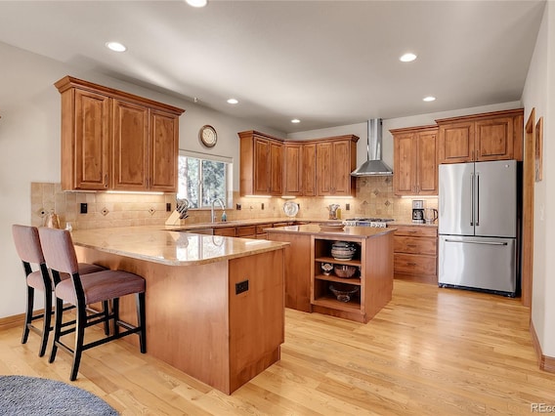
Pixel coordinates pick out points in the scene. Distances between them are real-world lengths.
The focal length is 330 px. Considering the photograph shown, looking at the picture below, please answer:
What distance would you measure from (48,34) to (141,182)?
61.9 inches

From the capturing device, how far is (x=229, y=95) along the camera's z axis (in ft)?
14.3

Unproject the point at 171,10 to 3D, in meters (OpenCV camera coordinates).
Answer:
(-0.79, -1.48, 2.45)

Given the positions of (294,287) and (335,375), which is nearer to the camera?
(335,375)

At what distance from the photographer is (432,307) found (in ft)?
12.0

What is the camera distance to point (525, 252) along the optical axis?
11.7ft

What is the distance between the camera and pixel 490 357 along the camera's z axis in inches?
96.1

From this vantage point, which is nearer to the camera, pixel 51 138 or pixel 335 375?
pixel 335 375

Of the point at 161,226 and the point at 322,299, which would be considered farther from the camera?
the point at 161,226

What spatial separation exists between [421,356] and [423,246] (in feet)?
8.48

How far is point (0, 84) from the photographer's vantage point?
3.00 m

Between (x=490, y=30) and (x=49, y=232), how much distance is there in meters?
3.70

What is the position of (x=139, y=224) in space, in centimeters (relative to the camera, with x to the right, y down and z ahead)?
(-173, 20, 411)

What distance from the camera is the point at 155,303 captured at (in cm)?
247

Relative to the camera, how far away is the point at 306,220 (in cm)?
607

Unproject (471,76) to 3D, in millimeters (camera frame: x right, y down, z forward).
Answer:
(2222, -1503, 3713)

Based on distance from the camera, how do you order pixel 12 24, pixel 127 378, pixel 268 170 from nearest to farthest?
pixel 127 378
pixel 12 24
pixel 268 170

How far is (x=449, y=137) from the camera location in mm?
4591

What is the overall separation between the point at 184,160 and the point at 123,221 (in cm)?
131

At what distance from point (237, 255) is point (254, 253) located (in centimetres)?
16

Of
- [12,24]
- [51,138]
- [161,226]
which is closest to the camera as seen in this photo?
[12,24]

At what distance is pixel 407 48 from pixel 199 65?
81.4 inches

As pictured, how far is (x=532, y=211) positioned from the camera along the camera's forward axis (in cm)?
329
